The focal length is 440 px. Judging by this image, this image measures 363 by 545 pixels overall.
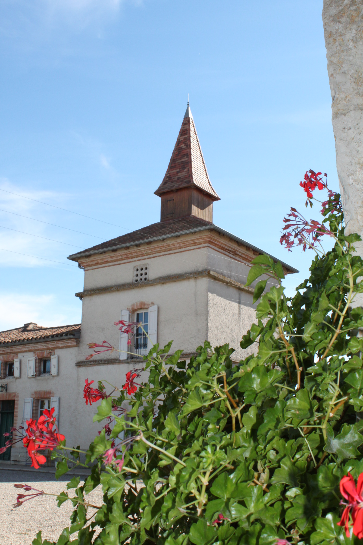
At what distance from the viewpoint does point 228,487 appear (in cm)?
106

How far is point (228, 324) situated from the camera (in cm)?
1466

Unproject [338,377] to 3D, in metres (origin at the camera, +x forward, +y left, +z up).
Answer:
(1.12, -0.40, -0.27)

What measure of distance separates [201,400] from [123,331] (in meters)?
1.17

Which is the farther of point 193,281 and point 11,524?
point 193,281

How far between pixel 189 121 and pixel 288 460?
74.0 feet

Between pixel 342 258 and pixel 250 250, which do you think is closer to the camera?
pixel 342 258

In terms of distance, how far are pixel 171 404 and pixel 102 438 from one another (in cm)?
35

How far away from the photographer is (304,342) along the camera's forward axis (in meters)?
1.41

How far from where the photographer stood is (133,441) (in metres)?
1.39

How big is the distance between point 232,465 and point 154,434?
26cm

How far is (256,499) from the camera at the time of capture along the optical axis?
104cm

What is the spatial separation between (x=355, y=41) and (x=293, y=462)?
1.45 metres

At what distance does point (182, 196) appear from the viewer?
746 inches

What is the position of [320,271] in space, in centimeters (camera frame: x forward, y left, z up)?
(161, -50, 0)

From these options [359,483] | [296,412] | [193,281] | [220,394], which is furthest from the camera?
[193,281]

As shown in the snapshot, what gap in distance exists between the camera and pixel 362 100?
1.55m

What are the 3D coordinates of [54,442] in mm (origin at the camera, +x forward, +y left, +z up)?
(1482, 425, -566)

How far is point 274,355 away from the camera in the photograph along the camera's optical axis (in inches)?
51.8

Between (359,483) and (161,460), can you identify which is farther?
(161,460)

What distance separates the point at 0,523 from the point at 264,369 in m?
7.46

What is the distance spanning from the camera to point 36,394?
1731 cm

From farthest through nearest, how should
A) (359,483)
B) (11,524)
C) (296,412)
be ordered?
(11,524)
(296,412)
(359,483)
